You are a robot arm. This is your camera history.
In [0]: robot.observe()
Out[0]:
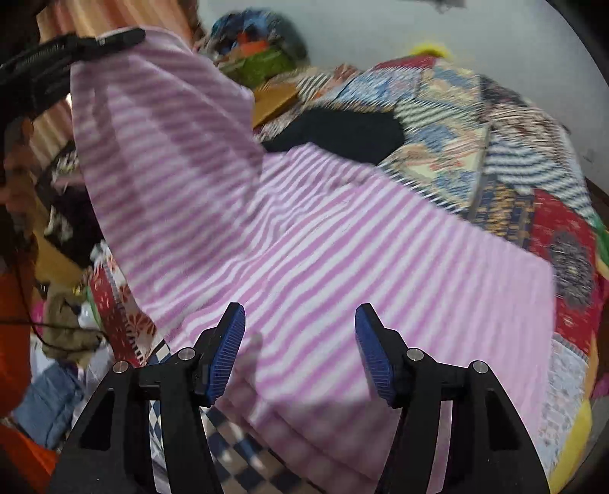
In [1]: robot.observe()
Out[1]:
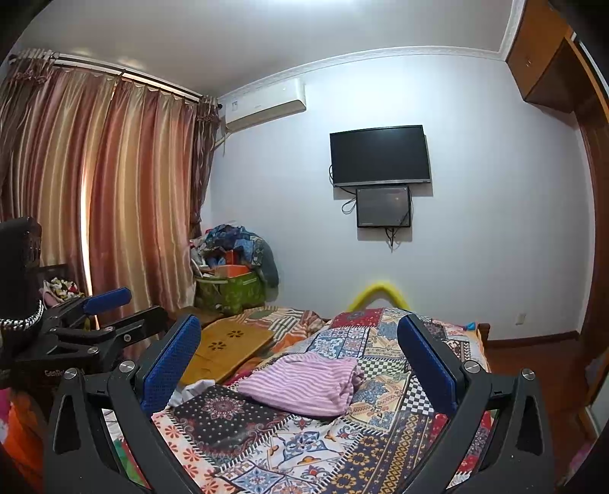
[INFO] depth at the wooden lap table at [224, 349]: 0.905 m.
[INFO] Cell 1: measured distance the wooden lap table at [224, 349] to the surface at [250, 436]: 0.580 m.
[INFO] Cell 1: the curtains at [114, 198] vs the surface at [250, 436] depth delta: 0.935 m.
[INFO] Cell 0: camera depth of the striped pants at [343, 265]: 0.184 m.
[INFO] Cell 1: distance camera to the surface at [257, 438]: 0.358 m.
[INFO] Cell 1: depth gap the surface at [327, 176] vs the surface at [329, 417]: 1.379 m.
